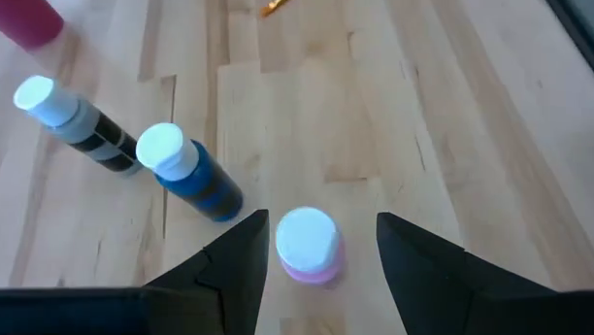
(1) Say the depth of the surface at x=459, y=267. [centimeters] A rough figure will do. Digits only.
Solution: 7
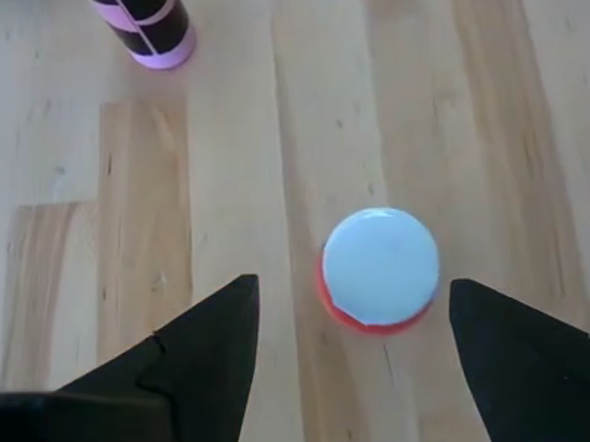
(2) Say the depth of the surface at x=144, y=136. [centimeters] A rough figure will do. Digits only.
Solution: 23
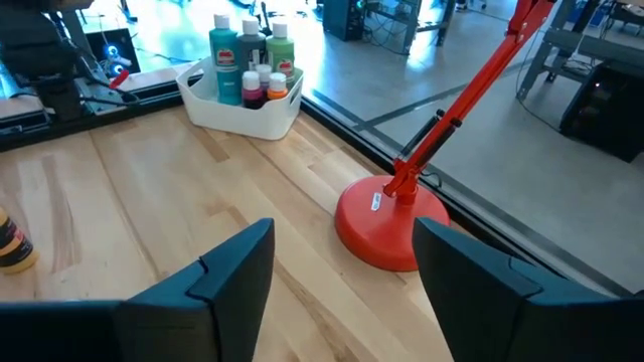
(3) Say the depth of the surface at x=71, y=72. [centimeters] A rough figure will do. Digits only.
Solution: 50
